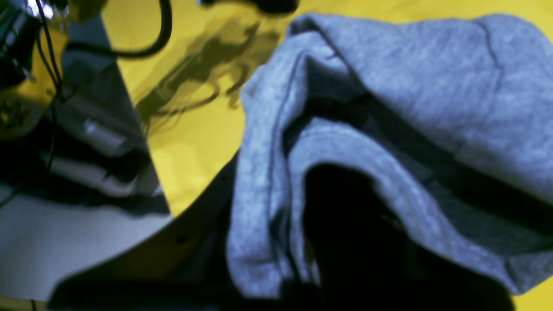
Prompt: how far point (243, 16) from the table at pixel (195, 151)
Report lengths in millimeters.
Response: 239 mm

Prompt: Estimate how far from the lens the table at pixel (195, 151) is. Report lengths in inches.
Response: 11.8 in

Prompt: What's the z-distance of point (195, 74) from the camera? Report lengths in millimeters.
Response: 352 mm

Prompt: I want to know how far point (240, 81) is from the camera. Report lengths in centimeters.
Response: 32.7 cm

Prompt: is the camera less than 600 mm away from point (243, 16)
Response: yes

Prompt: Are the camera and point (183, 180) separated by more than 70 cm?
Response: no

